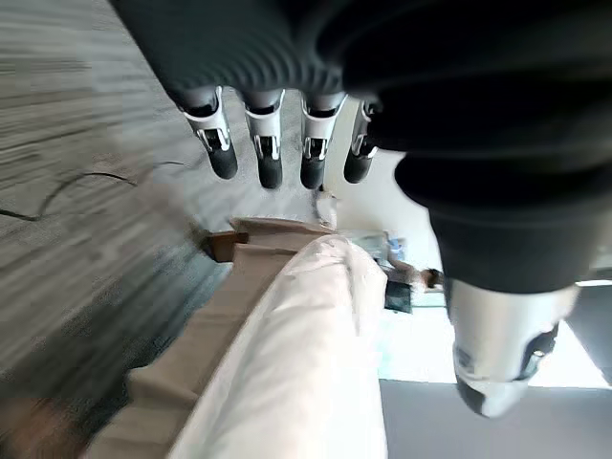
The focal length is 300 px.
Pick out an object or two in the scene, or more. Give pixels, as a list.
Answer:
- person (415, 280)

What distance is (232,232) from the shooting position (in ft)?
3.852

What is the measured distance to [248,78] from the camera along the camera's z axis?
0.081 m

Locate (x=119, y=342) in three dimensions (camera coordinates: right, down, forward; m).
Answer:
(-0.517, 0.256, 0.804)

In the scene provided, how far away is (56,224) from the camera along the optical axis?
68.4 cm

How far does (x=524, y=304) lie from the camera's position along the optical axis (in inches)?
5.28

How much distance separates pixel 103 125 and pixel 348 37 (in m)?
0.988

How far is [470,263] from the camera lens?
130 mm

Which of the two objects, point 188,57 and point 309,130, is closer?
point 188,57

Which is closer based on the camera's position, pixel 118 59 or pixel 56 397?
pixel 56 397

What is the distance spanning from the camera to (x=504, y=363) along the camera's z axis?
0.557 feet

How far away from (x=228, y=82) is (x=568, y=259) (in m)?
0.129

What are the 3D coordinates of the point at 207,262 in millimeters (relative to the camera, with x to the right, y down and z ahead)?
(-421, 63, 1206)

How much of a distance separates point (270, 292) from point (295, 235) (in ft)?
1.076

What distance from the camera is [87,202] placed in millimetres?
755

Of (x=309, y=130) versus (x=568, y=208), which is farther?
(x=309, y=130)

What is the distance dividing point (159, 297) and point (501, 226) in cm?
102.8

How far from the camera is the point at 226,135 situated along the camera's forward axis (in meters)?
0.143
